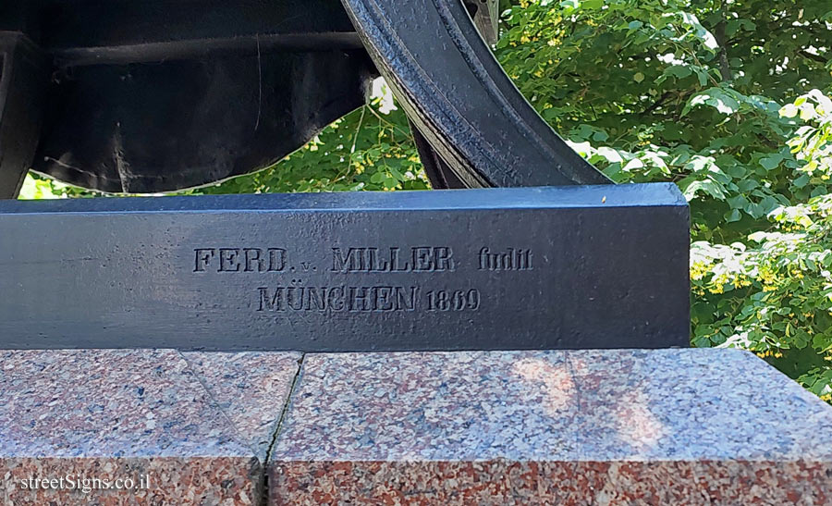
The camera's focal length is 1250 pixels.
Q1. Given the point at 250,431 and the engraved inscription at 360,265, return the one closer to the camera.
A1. point at 250,431

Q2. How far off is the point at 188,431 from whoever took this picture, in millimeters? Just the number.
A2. 1098

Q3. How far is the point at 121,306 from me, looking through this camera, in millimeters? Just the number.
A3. 1316

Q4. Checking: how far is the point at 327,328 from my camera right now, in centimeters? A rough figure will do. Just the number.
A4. 130

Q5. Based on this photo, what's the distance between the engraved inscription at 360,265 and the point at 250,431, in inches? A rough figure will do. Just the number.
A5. 10

